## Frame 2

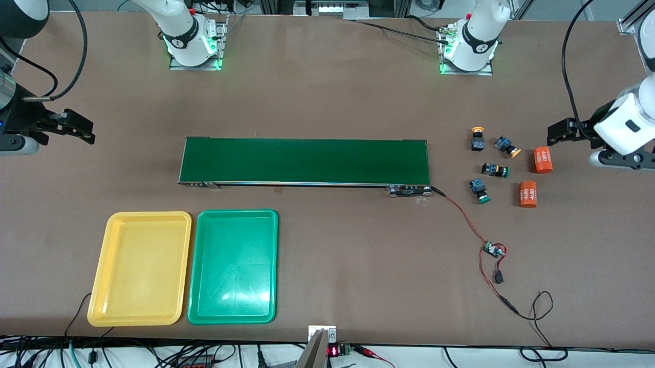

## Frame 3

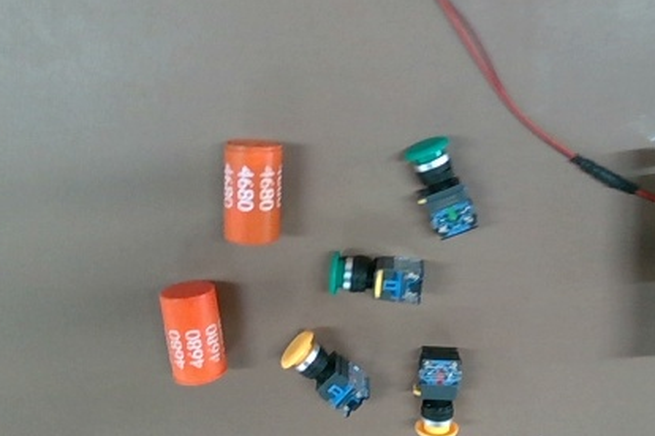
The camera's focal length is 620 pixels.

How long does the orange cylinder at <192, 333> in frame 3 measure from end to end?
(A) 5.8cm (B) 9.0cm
B
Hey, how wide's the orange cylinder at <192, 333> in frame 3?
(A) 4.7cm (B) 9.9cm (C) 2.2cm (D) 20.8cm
A
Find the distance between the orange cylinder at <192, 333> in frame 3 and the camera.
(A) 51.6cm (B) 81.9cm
A
